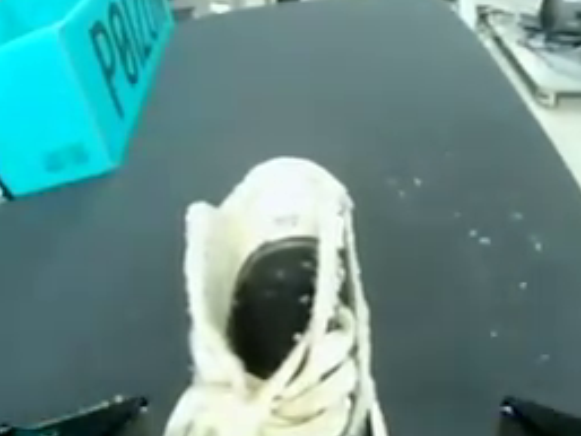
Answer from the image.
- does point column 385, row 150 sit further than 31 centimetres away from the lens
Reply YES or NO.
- YES.
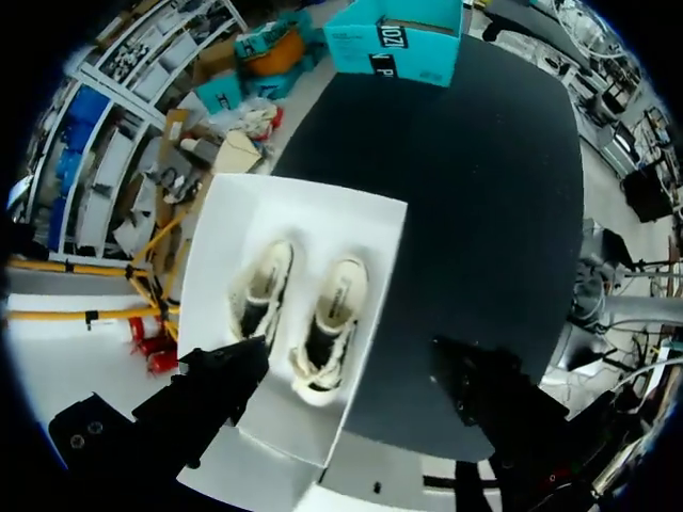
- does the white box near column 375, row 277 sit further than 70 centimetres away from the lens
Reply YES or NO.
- NO.
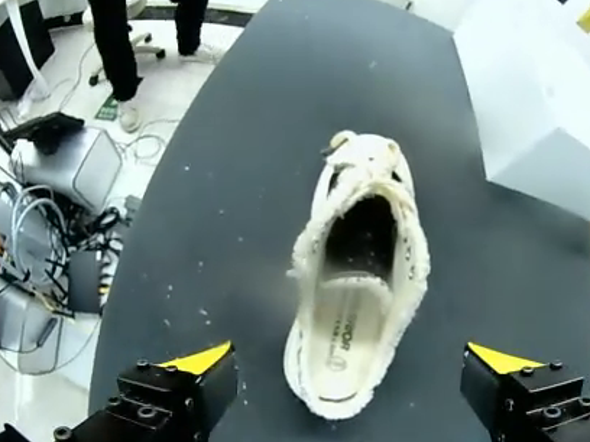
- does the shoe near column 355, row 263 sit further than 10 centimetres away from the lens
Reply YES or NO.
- YES.
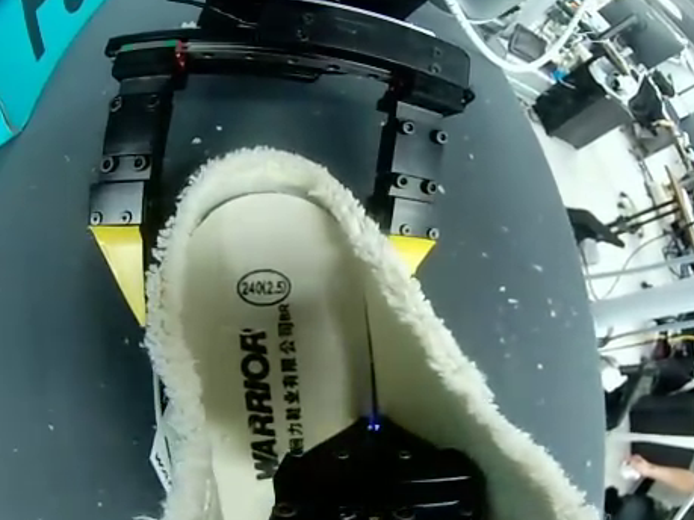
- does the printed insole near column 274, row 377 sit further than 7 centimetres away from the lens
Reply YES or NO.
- YES.
